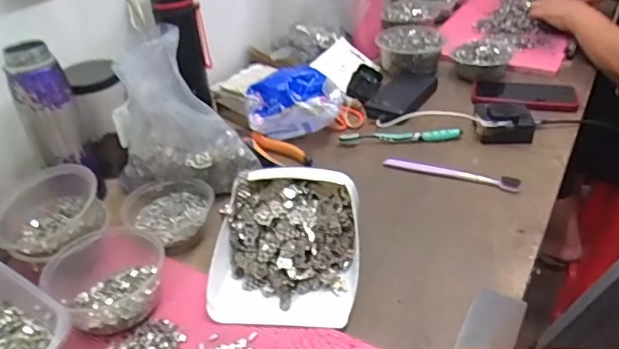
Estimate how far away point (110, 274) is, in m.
0.512
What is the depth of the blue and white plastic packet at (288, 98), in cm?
77.7
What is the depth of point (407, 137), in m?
0.770
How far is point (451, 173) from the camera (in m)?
0.691
